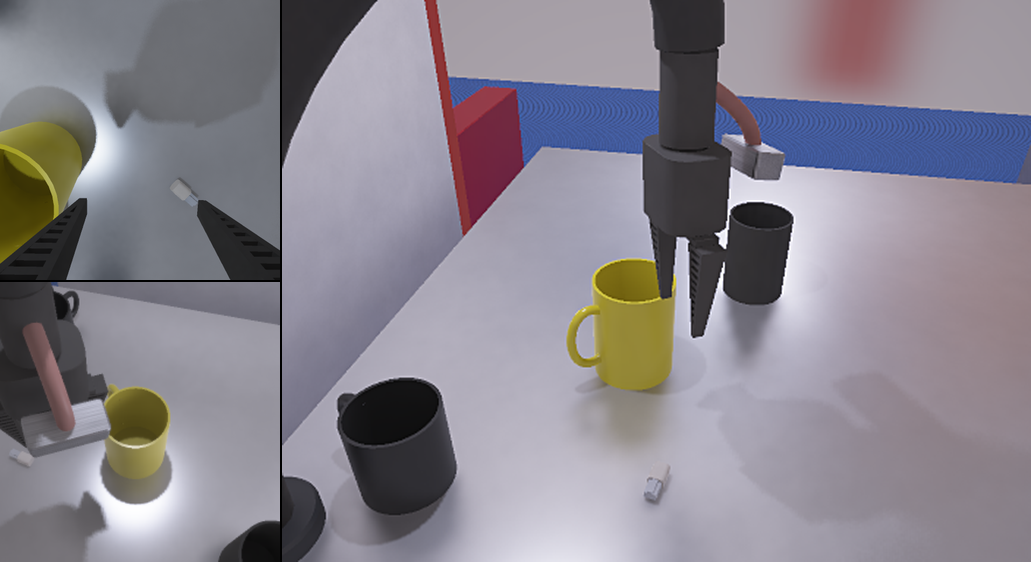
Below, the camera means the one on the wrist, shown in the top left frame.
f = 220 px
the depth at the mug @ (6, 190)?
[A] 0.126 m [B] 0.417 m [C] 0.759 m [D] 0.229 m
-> D
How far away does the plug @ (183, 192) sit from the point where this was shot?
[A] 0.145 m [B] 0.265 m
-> B
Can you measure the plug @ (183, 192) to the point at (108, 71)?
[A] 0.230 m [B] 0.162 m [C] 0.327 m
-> B
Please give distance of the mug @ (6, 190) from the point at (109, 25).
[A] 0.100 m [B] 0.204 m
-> B
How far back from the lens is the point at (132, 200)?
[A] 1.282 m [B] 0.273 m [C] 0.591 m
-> B
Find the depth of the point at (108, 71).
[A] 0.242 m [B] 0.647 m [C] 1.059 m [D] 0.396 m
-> A
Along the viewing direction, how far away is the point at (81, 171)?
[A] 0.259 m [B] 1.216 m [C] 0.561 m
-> A
